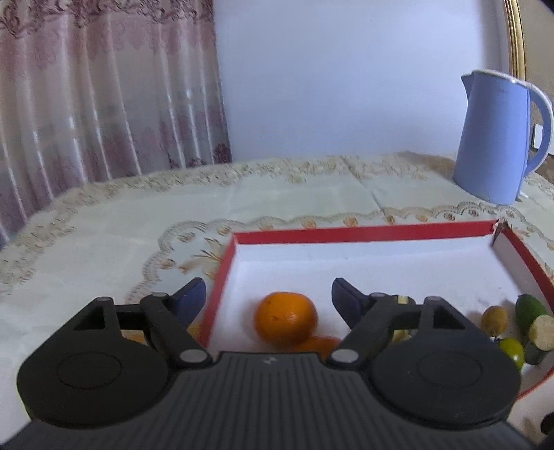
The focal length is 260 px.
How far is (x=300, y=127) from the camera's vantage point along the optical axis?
3.515 ft

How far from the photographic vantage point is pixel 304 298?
0.169m

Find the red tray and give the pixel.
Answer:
(363, 231)

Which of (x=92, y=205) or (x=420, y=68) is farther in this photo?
(x=420, y=68)

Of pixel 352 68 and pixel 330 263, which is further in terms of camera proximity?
pixel 352 68

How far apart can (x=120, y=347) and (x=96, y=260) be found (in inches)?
11.29

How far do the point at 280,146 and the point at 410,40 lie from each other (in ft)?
2.450

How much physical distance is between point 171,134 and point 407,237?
3.301 feet

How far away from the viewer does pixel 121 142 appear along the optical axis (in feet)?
2.470

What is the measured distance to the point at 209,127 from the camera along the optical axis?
1172 mm

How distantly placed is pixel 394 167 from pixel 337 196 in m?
0.192

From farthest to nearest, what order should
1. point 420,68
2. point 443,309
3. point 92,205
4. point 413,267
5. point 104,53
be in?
point 420,68
point 104,53
point 92,205
point 413,267
point 443,309

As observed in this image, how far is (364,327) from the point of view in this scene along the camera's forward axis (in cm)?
7.4

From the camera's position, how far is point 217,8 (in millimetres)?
877

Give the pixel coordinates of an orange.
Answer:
(285, 320)

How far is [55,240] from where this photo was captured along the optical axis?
1.052 feet

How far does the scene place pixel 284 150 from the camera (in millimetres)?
1153

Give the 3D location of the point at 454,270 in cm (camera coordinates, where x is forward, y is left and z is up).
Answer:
(21.5, -19.1, -5.4)

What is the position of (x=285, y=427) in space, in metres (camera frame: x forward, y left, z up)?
(0.038, -0.003, -0.040)
